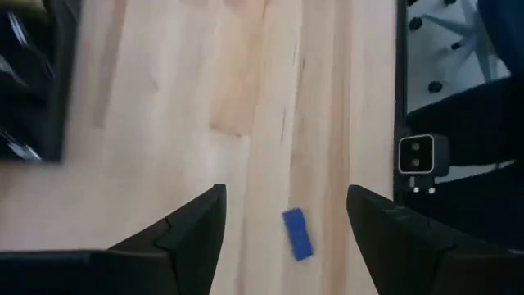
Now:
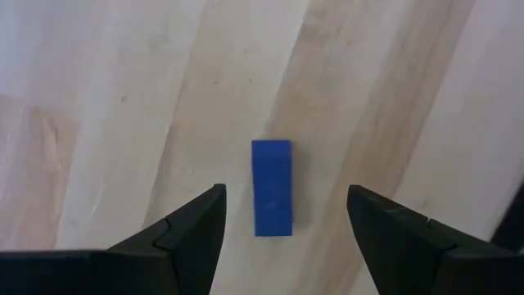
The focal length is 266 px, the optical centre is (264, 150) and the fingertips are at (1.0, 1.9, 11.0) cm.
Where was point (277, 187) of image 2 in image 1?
[299, 232]
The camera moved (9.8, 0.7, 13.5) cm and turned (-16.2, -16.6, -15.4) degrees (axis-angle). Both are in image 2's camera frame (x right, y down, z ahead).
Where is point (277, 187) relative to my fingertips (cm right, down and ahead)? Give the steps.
Match in image 1: (299, 232)
Lens distortion: small
Without the rotation = (299, 232) rotated by (16.2, 16.6, 15.4) degrees = (364, 175)
Disparity in x = 364 − 277 = 87 px
Pixels from centre = 364 − 264 = 100 px
Depth = (focal length × move right − pixels from centre × move ahead) ÷ disparity = (266 × 9.8 − 100 × 13.5) ÷ 87 = (2606.8 − 1350) ÷ 87 = 1256.8 ÷ 87 = 14.4 cm
Right of the camera = (x − centre x) × depth ÷ focal length = (277 − 264) × 14.4 ÷ 266 = 0.7 cm
Down from the camera = (y − centre y) × depth ÷ focal length = (187 − 150) × 14.4 ÷ 266 = 2.0 cm
Offset = (right, down, depth) − fingertips = (0.7, 2.0, 14.4) − (1.0, 1.9, 11.0) = (-0.3, 0.1, 3.4) cm
Between the fingers? no
